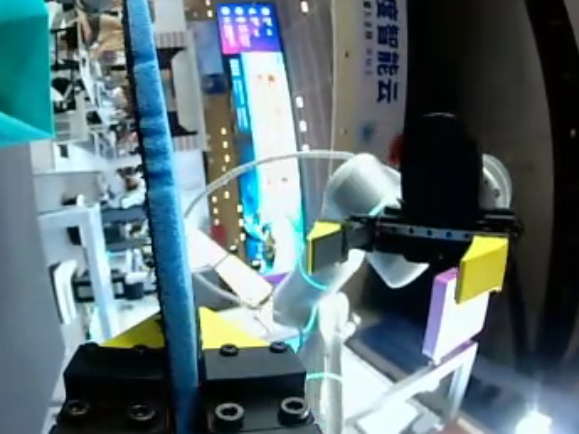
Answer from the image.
[request] Which one's further back, pixel column 42, row 253 or the insole @ column 157, row 167?
A) the insole @ column 157, row 167
B) pixel column 42, row 253
[reply] B
[request] quick q: pixel column 399, row 409 under 1 meter from the cam?
A) No
B) Yes
[reply] A
[request] what is distance between the insole @ column 157, row 167 and pixel column 446, row 32
A) 16.11 meters
B) 4.86 meters
C) 10.81 meters
D) 7.25 meters
[reply] B
[request] Estimate the camera's range to pixel column 241, row 224.
A) 6.48 meters
B) 14.14 meters
[reply] A
